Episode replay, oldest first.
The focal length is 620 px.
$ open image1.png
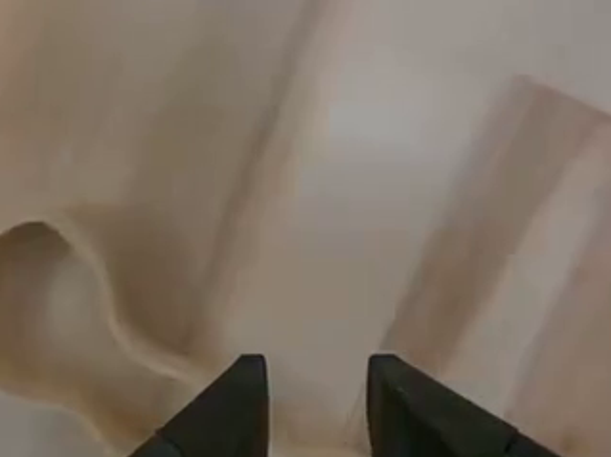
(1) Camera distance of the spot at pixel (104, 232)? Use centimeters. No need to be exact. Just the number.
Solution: 17
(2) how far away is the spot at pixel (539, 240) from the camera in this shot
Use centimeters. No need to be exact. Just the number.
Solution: 19
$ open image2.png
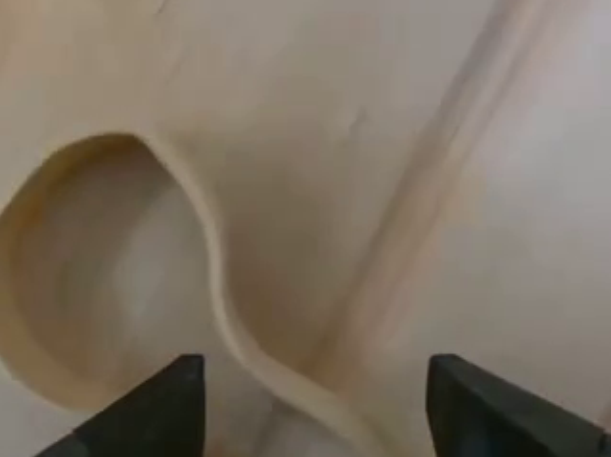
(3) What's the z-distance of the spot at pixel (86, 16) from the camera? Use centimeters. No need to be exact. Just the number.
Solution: 11
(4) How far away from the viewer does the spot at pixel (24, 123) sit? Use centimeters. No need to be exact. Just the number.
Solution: 11
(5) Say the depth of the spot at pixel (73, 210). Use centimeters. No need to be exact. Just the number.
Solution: 11
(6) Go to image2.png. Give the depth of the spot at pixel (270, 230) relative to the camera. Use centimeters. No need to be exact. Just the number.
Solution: 12
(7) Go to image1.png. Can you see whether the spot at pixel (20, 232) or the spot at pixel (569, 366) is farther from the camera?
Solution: spot at pixel (569, 366)
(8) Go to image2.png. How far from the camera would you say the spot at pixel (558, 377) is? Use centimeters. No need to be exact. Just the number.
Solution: 12
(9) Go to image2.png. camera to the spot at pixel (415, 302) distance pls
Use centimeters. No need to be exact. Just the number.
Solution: 12
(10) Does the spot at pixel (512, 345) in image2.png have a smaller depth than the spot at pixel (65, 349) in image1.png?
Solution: yes
